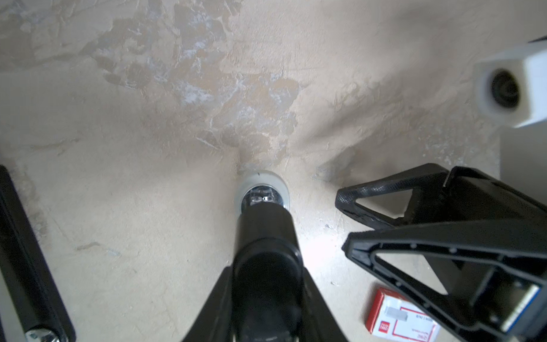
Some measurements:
Query: The surface at 75,238 and the surface at 485,88: which is further from the camera? Reply in plain English.
Result: Depth comparison of the surface at 75,238 and the surface at 485,88: the farther is the surface at 75,238.
Query: Depth check: which is nearer the camera, the surface at 395,332 or the surface at 115,81? Reply in plain English.
Result: In the depth comparison of the surface at 395,332 and the surface at 115,81, the closer one is the surface at 115,81.
Query: need distance the surface at 395,332 to the surface at 485,88
(in millimeters) Reply in plain English.
Result: Taking depth into account, the surface at 395,332 and the surface at 485,88 are 209 millimeters apart.
Query: Of the surface at 300,283 and the surface at 196,114, which sits deeper in the scene? Reply in plain English.
Result: Comparing how far the surface at 300,283 and the surface at 196,114 are from the camera, the farther is the surface at 196,114.
Query: Estimate depth: the surface at 325,144. (in millimeters) Reply in plain English.
Result: The distance from the camera to the surface at 325,144 is 185 millimeters.
